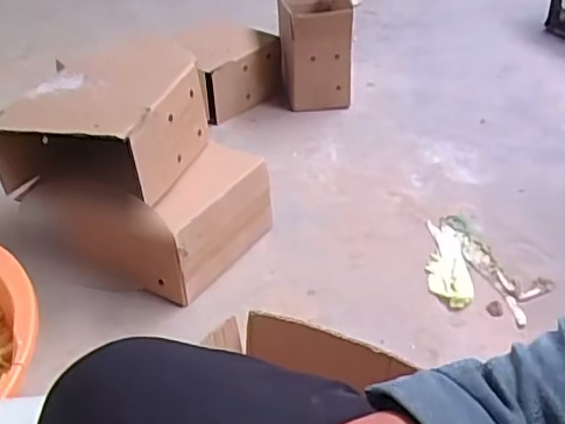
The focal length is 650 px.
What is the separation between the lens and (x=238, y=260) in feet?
3.660

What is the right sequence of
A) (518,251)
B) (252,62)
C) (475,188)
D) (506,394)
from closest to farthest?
(506,394) < (518,251) < (475,188) < (252,62)

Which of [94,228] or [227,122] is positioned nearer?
[94,228]

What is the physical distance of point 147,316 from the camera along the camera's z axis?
1032 millimetres

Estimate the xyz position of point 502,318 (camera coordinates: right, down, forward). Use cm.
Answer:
(35.5, 17.2, 104.1)

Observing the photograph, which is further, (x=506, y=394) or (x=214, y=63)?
(x=214, y=63)

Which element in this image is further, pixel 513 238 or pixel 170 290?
pixel 513 238

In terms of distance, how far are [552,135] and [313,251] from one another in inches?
30.94

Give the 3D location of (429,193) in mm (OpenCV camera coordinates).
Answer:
(307, -38, 1351)

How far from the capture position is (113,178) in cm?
104.1

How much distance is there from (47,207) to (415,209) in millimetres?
698

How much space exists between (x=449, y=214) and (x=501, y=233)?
0.109 m

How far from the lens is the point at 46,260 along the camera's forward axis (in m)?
1.225

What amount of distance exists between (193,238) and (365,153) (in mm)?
600

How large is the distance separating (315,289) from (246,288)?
11.7 cm

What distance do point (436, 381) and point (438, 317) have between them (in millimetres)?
747

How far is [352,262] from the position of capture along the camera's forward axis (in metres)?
1.185

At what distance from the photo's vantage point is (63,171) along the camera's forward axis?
1.029 metres

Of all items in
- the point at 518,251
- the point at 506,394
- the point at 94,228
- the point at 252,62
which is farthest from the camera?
the point at 252,62

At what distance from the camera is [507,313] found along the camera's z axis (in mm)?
1053

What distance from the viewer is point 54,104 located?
1.053 metres

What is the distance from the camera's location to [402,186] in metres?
1.373

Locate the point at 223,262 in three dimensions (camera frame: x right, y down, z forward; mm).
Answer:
(-100, 85, 1086)
